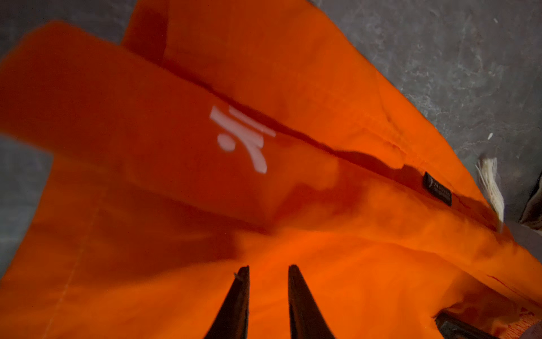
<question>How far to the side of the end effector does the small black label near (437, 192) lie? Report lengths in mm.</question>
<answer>Right by 144 millimetres.</answer>
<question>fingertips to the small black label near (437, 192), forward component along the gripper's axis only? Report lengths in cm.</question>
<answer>About 7.2 centimetres.</answer>
